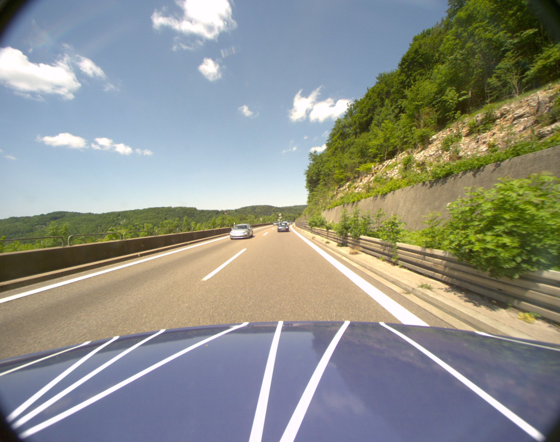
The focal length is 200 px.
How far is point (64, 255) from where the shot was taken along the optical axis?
22.6ft

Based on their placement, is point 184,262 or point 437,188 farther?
point 184,262

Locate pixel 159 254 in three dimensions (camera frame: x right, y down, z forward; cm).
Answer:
(-684, 175, 1111)

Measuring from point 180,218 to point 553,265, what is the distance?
35.3 metres

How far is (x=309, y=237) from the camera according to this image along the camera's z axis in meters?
18.7

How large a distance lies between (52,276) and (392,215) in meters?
13.1

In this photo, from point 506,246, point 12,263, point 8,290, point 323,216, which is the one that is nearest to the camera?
point 506,246

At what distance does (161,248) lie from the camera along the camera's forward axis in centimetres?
1229

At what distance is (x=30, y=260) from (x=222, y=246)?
28.7 ft

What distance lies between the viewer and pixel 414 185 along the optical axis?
371 inches

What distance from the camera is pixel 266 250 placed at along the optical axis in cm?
1149

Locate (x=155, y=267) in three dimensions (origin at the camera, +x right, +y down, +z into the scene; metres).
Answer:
(-5.08, 1.79, 7.97)

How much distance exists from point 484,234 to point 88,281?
31.9 ft

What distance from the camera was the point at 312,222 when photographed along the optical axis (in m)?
21.3

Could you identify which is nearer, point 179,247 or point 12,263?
point 12,263

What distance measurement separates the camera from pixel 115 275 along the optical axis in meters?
6.78

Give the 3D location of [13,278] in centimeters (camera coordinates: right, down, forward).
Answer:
(-756, 155, 555)

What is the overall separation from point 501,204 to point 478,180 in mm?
3726

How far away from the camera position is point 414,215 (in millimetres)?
7712

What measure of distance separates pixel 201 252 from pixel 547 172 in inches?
506

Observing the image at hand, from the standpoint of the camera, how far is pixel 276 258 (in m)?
8.88

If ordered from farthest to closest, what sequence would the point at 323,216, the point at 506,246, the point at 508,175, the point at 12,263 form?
the point at 323,216
the point at 12,263
the point at 508,175
the point at 506,246

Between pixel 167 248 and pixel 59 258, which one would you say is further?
pixel 167 248
